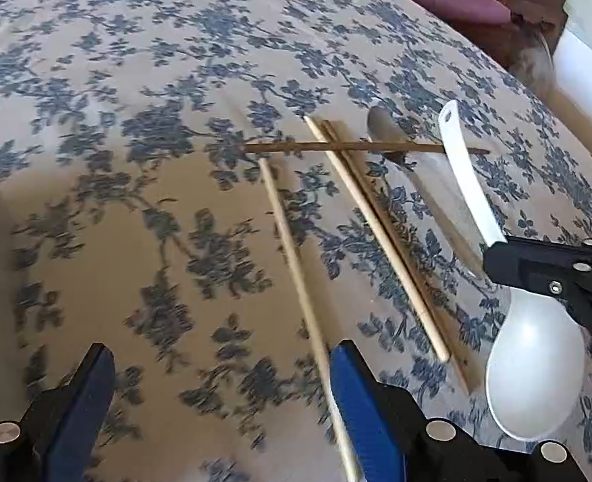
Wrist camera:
farthest of pixel column 193, row 353 and pixel column 358, row 184: Pixel column 358, row 184
farthest of pixel column 169, row 132 and pixel column 233, row 432: Pixel column 169, row 132
farthest of pixel column 249, row 351 and pixel column 561, row 77: Pixel column 561, row 77
pixel column 177, row 380 depth (from camera): 6.9 inches
